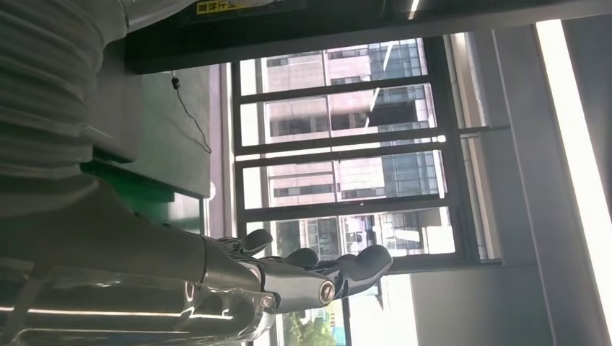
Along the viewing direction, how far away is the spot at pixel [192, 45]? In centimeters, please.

About 47.7 cm.

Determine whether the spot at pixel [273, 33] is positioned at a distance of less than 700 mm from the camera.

Yes.

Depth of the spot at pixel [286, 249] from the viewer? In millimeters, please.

About 2675 mm.

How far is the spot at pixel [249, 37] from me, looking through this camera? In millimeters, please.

About 473 mm.

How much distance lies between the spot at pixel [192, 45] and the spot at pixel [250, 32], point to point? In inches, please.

About 3.7 in.

